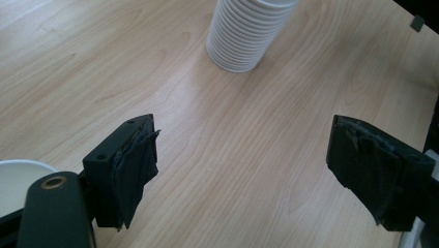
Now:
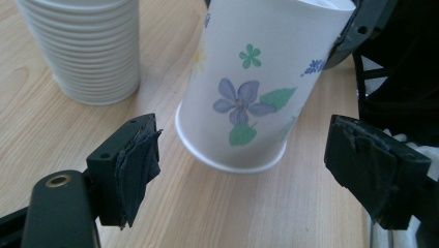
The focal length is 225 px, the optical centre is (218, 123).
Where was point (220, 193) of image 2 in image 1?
[299, 156]
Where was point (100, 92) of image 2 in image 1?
[238, 63]
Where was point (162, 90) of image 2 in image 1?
[272, 71]
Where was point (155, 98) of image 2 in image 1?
[267, 76]
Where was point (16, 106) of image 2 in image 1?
[182, 58]
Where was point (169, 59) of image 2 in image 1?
[280, 48]
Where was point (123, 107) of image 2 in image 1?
[245, 77]
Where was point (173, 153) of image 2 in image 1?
[273, 119]
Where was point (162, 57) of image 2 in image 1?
[275, 46]
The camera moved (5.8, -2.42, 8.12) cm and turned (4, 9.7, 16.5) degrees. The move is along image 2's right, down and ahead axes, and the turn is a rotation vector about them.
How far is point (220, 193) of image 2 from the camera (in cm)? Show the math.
Same point in image 1: (299, 156)
Lens distortion: small
With the camera's turn undone = (299, 156) rotated by (-4, -9.7, -16.5) degrees = (267, 152)
Disparity in x = 267 − 220 = 47 px
Pixels from centre = 267 − 218 = 49 px
Depth = (focal length × move right − pixels from centre × move ahead) ÷ disparity = (225 × 5.8 − 49 × 8.12) ÷ 47 = (1305 − 397.88) ÷ 47 = 907.12 ÷ 47 = 19.3 cm
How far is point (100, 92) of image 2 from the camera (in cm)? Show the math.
Same point in image 1: (238, 63)
Lens distortion: small
With the camera's turn undone = (238, 63) rotated by (-4, -9.7, -16.5) degrees = (185, 81)
Disparity in x = 185 − 100 = 85 px
Pixels from centre = 185 − 218 = -33 px
Depth = (focal length × move right − pixels from centre × move ahead) ÷ disparity = (225 × 5.8 − (-33) × 8.12) ÷ 85 = (1305 − (-267.96)) ÷ 85 = 1572.96 ÷ 85 = 18.5 cm
